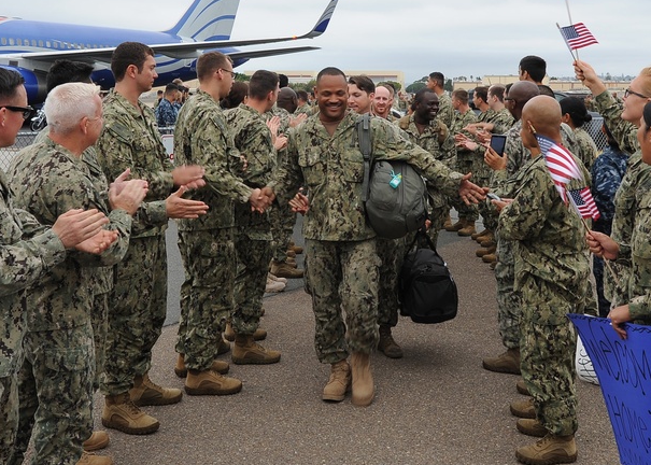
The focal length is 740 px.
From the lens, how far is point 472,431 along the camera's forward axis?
15.6ft

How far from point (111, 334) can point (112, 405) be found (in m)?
0.46

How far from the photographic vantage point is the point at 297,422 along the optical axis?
500 centimetres

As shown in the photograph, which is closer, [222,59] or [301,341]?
[222,59]

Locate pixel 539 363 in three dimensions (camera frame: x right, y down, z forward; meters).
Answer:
(1.21, 0.73, 4.14)

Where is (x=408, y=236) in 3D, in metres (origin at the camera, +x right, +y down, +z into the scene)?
(0.71, 0.03, 6.28)

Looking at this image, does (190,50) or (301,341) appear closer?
(301,341)

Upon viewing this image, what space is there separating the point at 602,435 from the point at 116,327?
3.15 m

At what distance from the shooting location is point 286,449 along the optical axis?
4.61 m

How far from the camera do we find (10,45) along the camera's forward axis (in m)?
25.8

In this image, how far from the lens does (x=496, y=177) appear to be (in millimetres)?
5997

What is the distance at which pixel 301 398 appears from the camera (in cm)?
541

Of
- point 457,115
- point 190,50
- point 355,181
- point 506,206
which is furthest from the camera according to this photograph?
point 190,50

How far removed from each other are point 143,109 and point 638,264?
134 inches

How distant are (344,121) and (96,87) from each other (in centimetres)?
195

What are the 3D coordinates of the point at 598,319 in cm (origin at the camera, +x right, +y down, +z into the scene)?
(121, 38, 322)

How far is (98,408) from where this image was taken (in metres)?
5.32

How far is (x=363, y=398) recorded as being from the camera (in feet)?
17.2

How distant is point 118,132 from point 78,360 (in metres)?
1.74

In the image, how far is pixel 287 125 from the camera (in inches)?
340

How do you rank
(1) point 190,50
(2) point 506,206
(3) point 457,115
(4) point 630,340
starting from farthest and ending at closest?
1. (1) point 190,50
2. (3) point 457,115
3. (2) point 506,206
4. (4) point 630,340

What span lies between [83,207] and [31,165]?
335 millimetres

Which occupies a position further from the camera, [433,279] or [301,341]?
[301,341]
